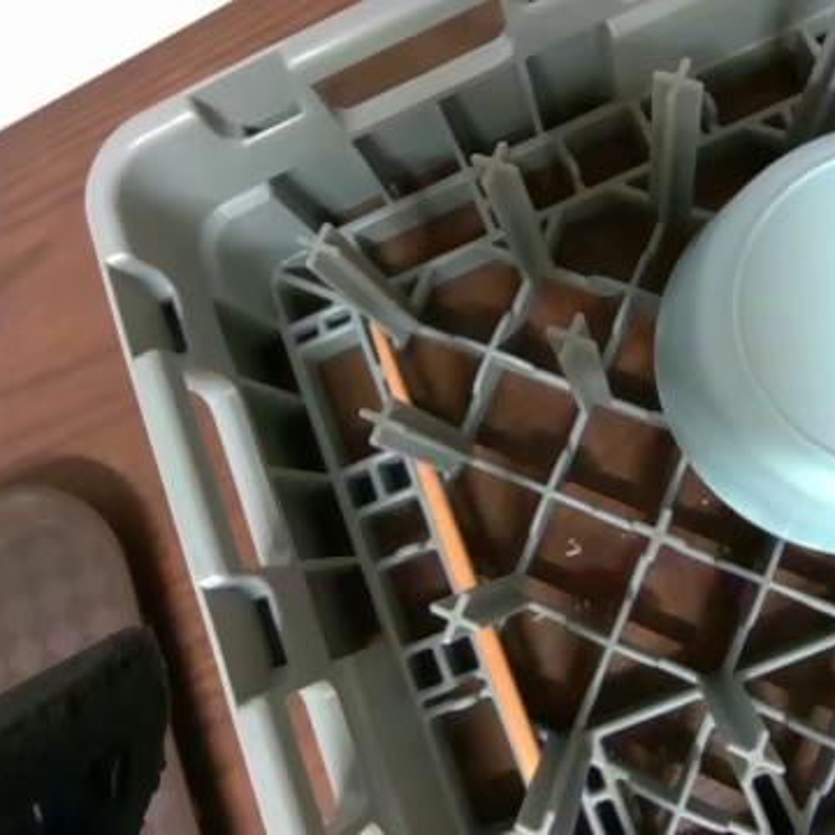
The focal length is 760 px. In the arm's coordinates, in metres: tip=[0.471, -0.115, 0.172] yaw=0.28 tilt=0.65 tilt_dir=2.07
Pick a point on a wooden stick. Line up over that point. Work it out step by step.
Wooden stick: at (439, 506)
Spot straight below the gripper: (604, 613)
Offset right in the image ≈ -0.055 m
Offset up in the image ≈ 0.036 m
Image right, in the arm's axes = (cos(yaw), sin(yaw)) = (cos(0.28), sin(0.28)) = (0.961, 0.276)
Image up, in the arm's axes = (-sin(yaw), cos(yaw)) = (-0.276, 0.961)
Move = offset right * image right + offset up * image up = -0.055 * (0.961, 0.276) + 0.036 * (-0.276, 0.961) = (-0.063, 0.019) m
Target = tip + move = (0.471, -0.115) + (-0.063, 0.019) = (0.408, -0.096) m
Length of the move = sqrt((-0.063)^2 + 0.019^2) = 0.066 m
Lined up before the move (within 0.02 m)? 0.066 >= 0.02, so no
